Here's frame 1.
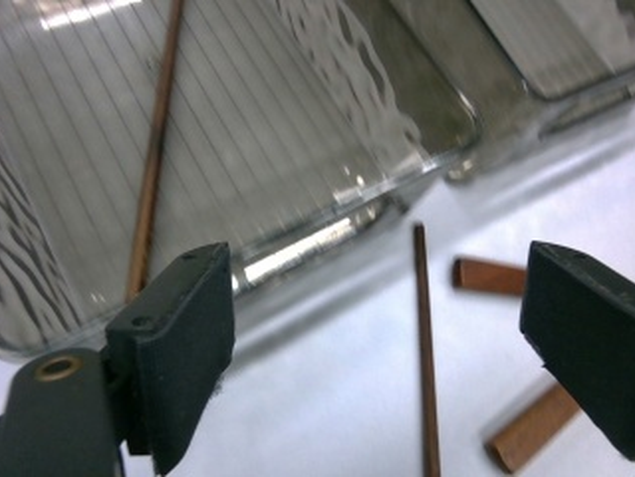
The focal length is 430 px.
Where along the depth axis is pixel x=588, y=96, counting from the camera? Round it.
Judging by eye, pixel x=588, y=96 is 16 cm from the camera.
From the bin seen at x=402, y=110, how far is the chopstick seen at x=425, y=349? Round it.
distance from the bin seen at x=402, y=110 to the chopstick seen at x=425, y=349 is roughly 11 cm
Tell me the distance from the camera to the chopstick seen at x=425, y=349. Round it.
The chopstick seen at x=425, y=349 lies at roughly 19 cm from the camera.
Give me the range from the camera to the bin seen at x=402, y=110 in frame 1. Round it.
Judging by eye, the bin seen at x=402, y=110 in frame 1 is 18 cm from the camera.
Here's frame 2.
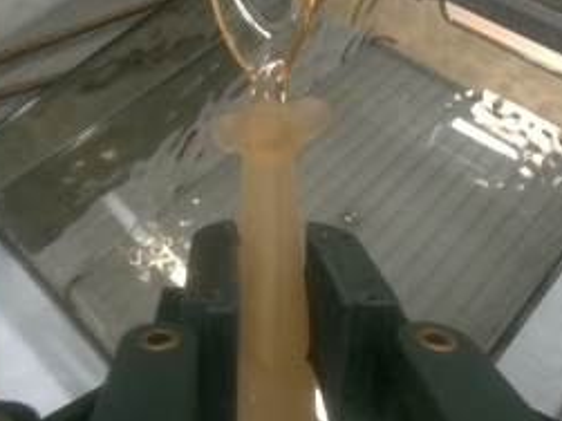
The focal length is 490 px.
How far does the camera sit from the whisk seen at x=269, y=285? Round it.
Relative to the camera, the whisk seen at x=269, y=285 sits at a depth of 8 cm.
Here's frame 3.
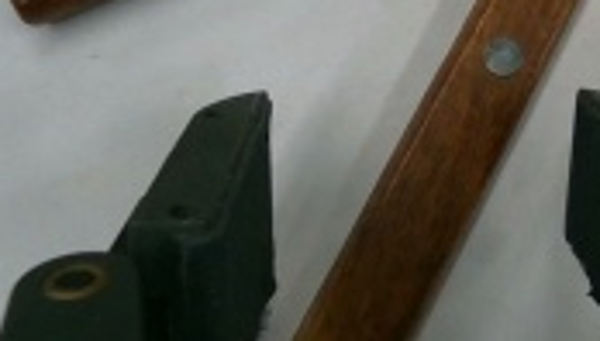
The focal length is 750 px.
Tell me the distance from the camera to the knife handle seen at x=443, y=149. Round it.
The knife handle seen at x=443, y=149 lies at roughly 11 cm from the camera.
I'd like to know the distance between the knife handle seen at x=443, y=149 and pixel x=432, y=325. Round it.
The direct distance between the knife handle seen at x=443, y=149 and pixel x=432, y=325 works out to 3 cm.
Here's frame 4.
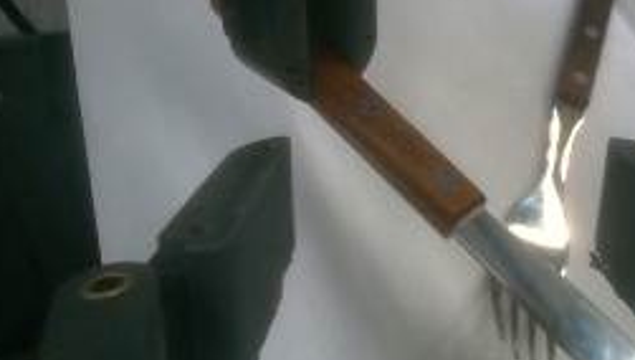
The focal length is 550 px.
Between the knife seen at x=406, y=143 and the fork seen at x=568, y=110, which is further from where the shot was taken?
Of the two, the fork seen at x=568, y=110 and the knife seen at x=406, y=143, the farther is the fork.
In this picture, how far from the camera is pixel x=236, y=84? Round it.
Seen from the camera, pixel x=236, y=84 lies at a depth of 21 cm.
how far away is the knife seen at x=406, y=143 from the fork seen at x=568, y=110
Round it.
Between the fork seen at x=568, y=110 and the knife seen at x=406, y=143, the distance is 11 cm.
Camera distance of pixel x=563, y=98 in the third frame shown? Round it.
The distance between the camera and pixel x=563, y=98 in the third frame shown comes out to 12 cm.
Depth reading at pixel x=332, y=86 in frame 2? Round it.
The distance from the camera to pixel x=332, y=86 in frame 2 is 30 cm.
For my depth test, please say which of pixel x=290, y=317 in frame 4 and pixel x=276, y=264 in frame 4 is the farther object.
Ranking pixel x=290, y=317 in frame 4 and pixel x=276, y=264 in frame 4 by depth, the farther comes out as pixel x=290, y=317 in frame 4.
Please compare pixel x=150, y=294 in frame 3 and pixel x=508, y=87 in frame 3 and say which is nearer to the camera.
Weighing pixel x=150, y=294 in frame 3 against pixel x=508, y=87 in frame 3 for camera distance, the nearer is pixel x=150, y=294 in frame 3.
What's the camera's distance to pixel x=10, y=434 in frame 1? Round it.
Pixel x=10, y=434 in frame 1 appears at a camera distance of 5 cm.
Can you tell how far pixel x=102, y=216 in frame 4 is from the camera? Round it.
The distance between the camera and pixel x=102, y=216 in frame 4 comes out to 18 cm.
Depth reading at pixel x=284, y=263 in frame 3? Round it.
Pixel x=284, y=263 in frame 3 appears at a camera distance of 13 cm.
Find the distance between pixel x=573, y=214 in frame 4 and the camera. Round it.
The camera sees pixel x=573, y=214 in frame 4 at a depth of 18 cm.
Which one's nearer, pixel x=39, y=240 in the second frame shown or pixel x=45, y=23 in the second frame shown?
Measured from the camera, the closer of pixel x=39, y=240 in the second frame shown and pixel x=45, y=23 in the second frame shown is pixel x=39, y=240 in the second frame shown.
